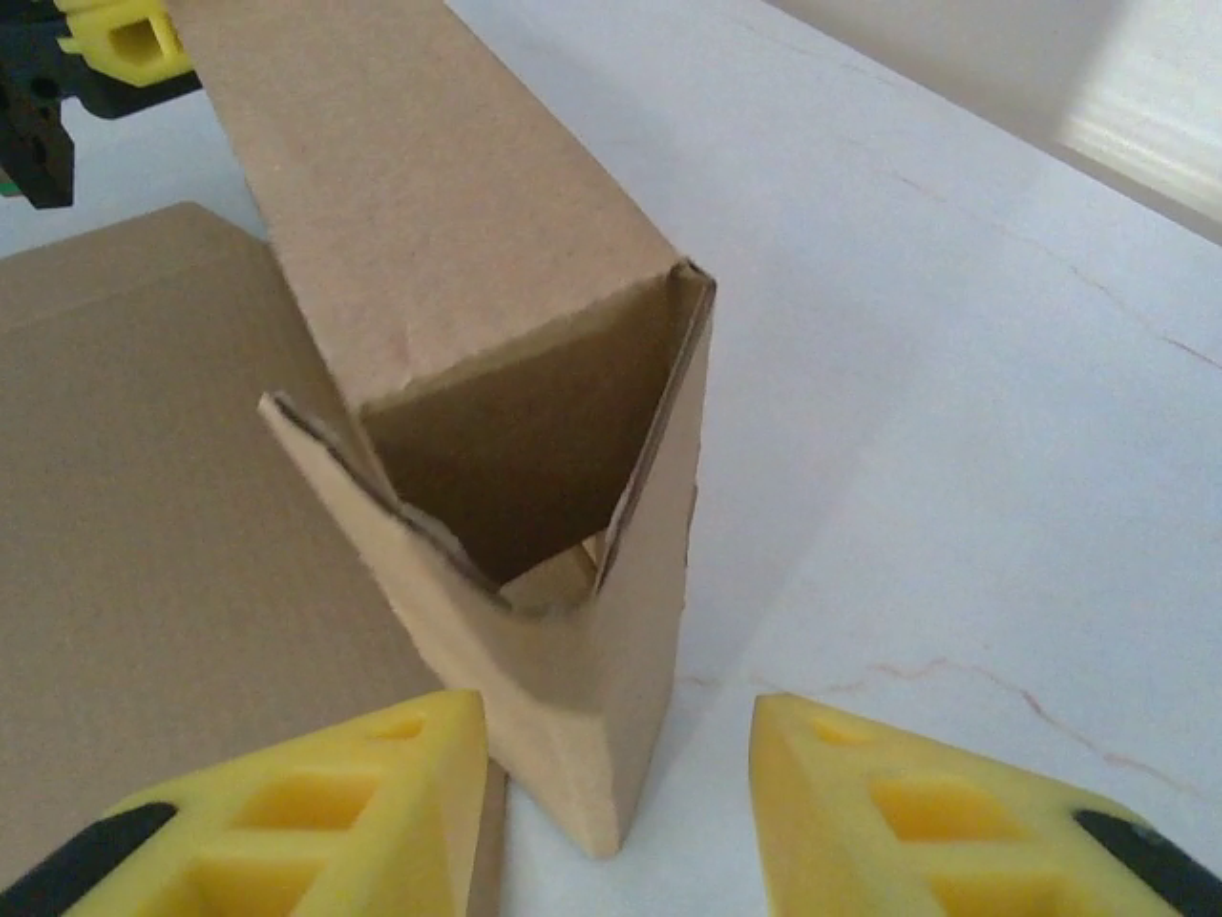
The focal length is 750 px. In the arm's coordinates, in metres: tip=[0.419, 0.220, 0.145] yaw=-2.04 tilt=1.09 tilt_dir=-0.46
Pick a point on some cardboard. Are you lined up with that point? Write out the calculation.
Cardboard: at (193, 621)
Going straight down, the gripper lands at: (623, 865)
Error right in the picture: about -0.140 m
Error up in the picture: about 0.071 m
Picture right, in the arm's axes = (cos(yaw), sin(yaw)) = (cos(-2.04), sin(-2.04)) = (-0.452, -0.892)
Picture up, in the arm's axes = (-sin(yaw), cos(yaw)) = (0.892, -0.452)
Move = error right * picture right + error up * picture up = -0.140 * (-0.452, -0.892) + 0.071 * (0.892, -0.452) = (0.127, 0.093) m
Goal = tip + move = (0.419, 0.220) + (0.127, 0.093) = (0.546, 0.313) m
Length of the move = sqrt(0.127^2 + 0.093^2) = 0.157 m
Lined up (within 0.02 m)? 0.157 >= 0.02, so no
